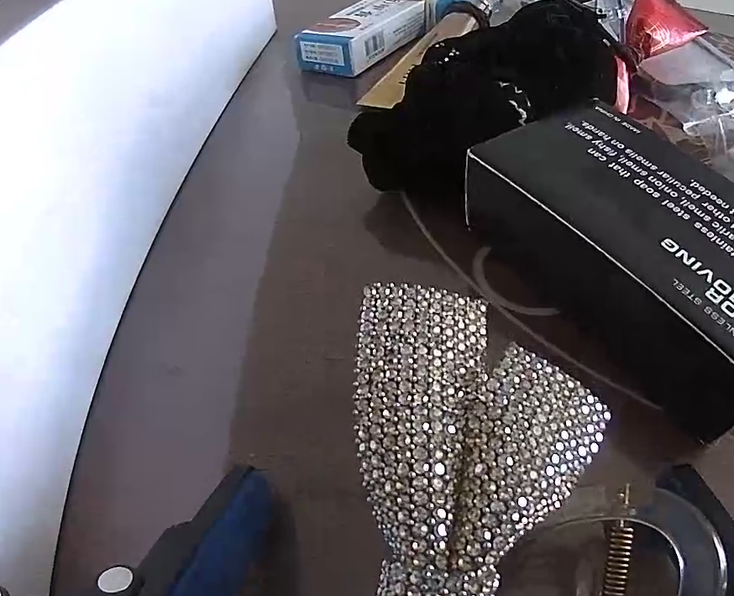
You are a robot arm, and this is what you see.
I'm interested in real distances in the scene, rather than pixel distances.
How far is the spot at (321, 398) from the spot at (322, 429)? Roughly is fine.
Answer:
approx 1 cm
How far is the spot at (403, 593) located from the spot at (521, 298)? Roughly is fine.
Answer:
Best guess: 10 cm.
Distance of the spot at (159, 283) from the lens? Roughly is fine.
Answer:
Maybe 18 cm.
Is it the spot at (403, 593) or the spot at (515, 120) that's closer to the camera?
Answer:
Looks like the spot at (403, 593).
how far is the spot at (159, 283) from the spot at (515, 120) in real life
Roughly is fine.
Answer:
Roughly 13 cm in a straight line.
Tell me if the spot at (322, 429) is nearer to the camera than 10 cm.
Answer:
No
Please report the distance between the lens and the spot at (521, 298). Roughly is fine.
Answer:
The depth is 15 cm.
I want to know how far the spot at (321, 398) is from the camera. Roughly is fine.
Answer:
14 cm.
